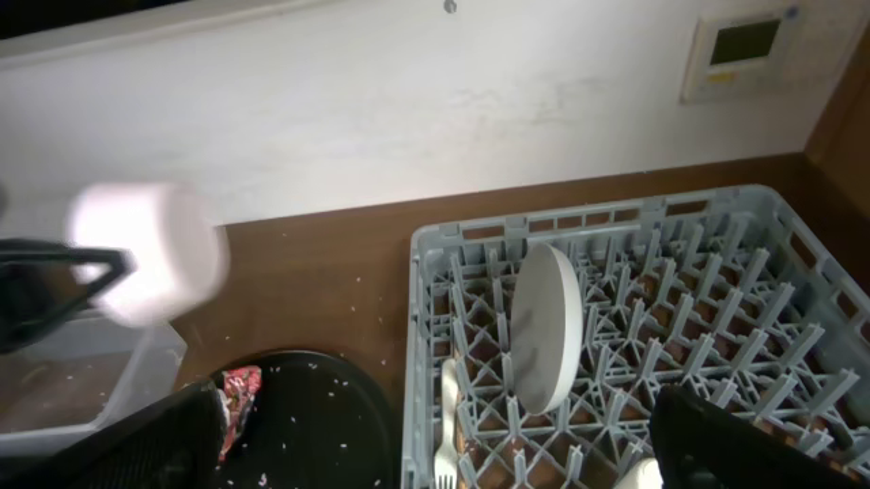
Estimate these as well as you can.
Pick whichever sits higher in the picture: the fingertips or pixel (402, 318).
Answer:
Pixel (402, 318).
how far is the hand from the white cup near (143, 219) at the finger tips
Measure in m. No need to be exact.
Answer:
~0.28 m.
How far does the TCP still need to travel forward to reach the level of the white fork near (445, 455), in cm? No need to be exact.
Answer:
~28 cm.
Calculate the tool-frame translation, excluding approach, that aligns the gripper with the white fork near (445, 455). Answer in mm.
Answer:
Right 14 mm, then down 348 mm.
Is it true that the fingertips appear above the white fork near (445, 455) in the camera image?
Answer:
Yes.
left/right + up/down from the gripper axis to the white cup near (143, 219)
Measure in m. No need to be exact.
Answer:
Left 0.19 m, then down 0.04 m.
